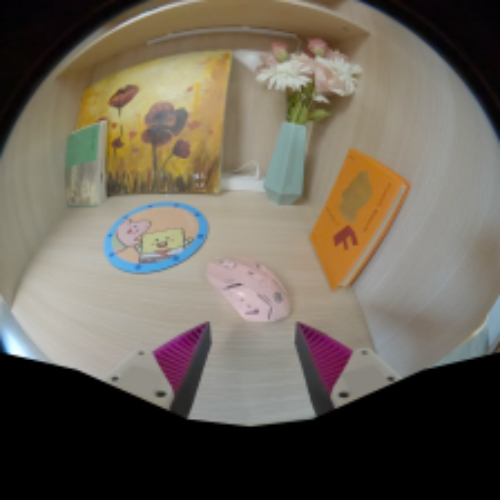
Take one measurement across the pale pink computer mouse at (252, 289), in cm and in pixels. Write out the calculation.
True span ≈ 10.2 cm
Opposite edges: (225, 259), (278, 317)
Span in the image = √((278 − 225)² + (317 − 259)²) = 79 px
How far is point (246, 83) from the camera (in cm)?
36.7
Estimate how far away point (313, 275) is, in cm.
30.3
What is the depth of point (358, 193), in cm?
23.2
